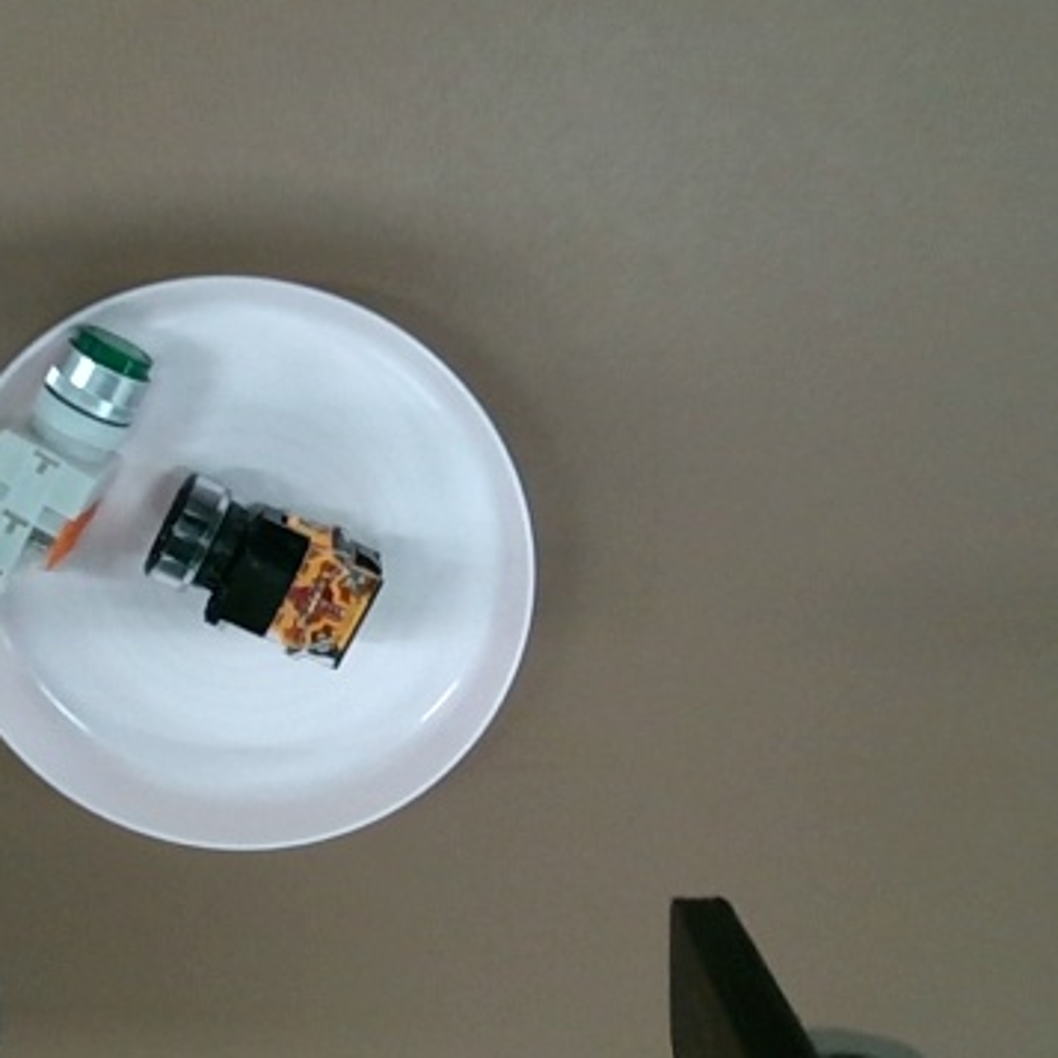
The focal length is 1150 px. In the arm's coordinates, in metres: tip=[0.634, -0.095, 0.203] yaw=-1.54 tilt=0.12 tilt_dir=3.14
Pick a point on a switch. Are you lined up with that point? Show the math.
Switch: pixel (268, 567)
Going straight down, the gripper lands at: (367, 560)
Error right in the image ≈ -0.028 m
Error up in the image ≈ 0.001 m
Image right, in the arm's axes = (cos(yaw), sin(yaw)) = (cos(-1.54), sin(-1.54)) = (0.031, -1.000)
Image up, in the arm's axes = (-sin(yaw), cos(yaw)) = (1.000, 0.031)
Move = error right × image right + error up × image up = -0.028 × (0.031, -1.000) + 0.001 × (1.000, 0.031) = (0.000, 0.028) m
Goal = tip + move = (0.634, -0.095) + (0.000, 0.028) = (0.634, -0.067) m
Distance to move = √(0.000² + 0.028²) = 0.028 m
Lined up (within 0.02 m)? 0.028 ≥ 0.02, so no
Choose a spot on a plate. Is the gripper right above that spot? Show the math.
Plate: pixel (197, 739)
Going straight down, the gripper lands at: (367, 560)
Error right in the image ≈ -0.058 m
Error up in the image ≈ -0.068 m
Image right, in the arm's axes = (cos(yaw), sin(yaw)) = (cos(-1.54), sin(-1.54)) = (0.031, -1.000)
Image up, in the arm's axes = (-sin(yaw), cos(yaw)) = (1.000, 0.031)
Move = error right × image right + error up × image up = -0.058 × (0.031, -1.000) + (-0.068) × (1.000, 0.031) = (-0.070, 0.056) m
Goal = tip + move = (0.634, -0.095) + (-0.070, 0.056) = (0.564, -0.039) m
Distance to move = √((-0.070)² + 0.056²) = 0.090 m
Lined up (within 0.02 m)? 0.090 ≥ 0.02, so no
